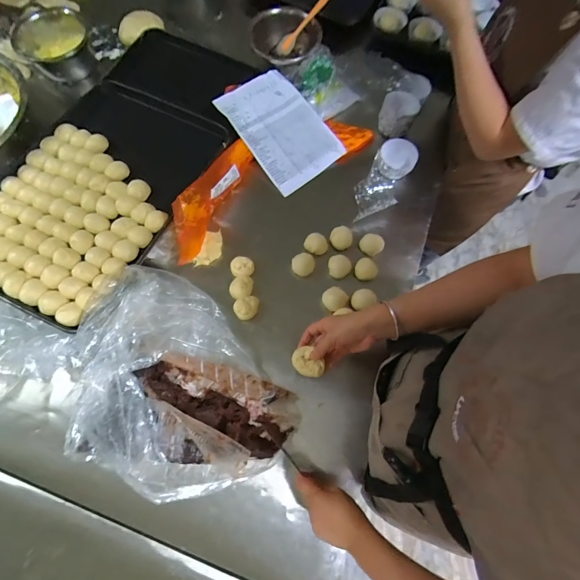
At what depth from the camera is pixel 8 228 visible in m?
0.668

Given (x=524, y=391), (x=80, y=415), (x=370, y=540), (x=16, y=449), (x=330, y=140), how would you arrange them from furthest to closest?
1. (x=330, y=140)
2. (x=16, y=449)
3. (x=80, y=415)
4. (x=370, y=540)
5. (x=524, y=391)

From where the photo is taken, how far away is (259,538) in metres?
0.564

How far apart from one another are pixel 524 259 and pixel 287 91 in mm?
710

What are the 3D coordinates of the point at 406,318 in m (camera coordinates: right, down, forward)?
(0.178, 0.043, 0.476)

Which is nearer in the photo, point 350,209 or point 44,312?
point 44,312

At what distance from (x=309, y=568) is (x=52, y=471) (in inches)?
19.96

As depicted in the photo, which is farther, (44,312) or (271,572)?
(44,312)

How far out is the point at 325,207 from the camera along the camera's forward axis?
2.821 feet

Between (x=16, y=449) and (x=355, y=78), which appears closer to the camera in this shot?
(x=16, y=449)

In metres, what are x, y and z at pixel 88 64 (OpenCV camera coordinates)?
(-0.569, -0.635, 0.874)

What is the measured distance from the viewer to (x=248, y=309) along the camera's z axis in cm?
66.2

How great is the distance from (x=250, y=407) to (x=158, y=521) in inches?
10.08

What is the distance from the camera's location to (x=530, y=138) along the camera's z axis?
529 mm

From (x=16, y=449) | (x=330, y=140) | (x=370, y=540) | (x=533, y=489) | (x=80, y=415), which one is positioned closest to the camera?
(x=533, y=489)

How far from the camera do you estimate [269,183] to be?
0.826m

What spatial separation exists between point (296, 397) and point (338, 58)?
87.8 centimetres

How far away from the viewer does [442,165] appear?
879 mm

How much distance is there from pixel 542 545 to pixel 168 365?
0.592 metres

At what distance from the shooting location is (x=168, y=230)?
705mm

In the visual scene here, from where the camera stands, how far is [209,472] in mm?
585

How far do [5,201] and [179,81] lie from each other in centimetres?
58.5

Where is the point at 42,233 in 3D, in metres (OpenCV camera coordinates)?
(-0.536, -0.122, 0.673)
